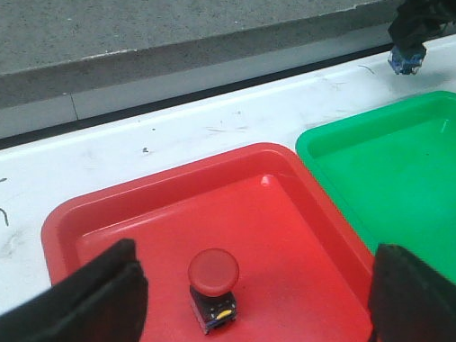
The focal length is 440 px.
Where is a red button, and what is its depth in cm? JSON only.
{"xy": [214, 268], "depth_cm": 32.8}
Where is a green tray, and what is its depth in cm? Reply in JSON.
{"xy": [424, 174], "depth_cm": 51.9}
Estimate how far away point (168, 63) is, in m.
0.507
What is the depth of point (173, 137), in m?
0.527
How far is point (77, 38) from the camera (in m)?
0.477
